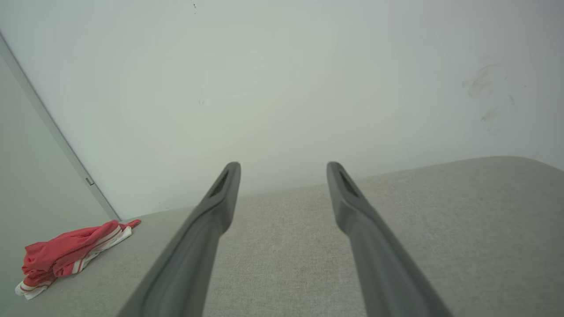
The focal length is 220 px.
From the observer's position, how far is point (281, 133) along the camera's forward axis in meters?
0.649

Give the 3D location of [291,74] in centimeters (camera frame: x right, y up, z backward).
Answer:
(2.8, 22.3, -57.9)

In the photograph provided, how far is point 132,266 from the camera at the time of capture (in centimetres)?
39.8

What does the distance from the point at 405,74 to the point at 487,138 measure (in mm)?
288

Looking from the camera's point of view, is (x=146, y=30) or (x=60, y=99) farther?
(x=60, y=99)

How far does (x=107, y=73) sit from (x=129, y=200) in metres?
0.513

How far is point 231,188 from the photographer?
3.70 inches

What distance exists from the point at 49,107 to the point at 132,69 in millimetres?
453

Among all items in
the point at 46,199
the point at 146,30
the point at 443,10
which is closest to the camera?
the point at 443,10

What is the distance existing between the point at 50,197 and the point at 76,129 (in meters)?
0.268

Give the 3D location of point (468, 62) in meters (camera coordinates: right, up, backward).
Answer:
(0.450, 0.225, -0.493)

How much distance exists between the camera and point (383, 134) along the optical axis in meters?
0.594

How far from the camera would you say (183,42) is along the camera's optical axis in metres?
0.601

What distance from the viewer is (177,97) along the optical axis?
26.33 inches

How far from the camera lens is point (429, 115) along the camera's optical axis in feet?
1.818

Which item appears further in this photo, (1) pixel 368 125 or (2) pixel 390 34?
(1) pixel 368 125

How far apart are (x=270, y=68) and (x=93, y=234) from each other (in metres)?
0.587

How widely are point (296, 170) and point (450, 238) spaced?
459mm

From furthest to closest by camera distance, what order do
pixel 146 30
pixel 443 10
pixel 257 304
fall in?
pixel 146 30 → pixel 443 10 → pixel 257 304

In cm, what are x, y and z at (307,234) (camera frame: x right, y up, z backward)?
(4.3, -12.6, -34.4)

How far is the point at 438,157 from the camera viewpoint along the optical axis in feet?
1.934

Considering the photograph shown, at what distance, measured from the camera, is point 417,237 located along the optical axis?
28.0 centimetres

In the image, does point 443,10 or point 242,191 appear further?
point 242,191
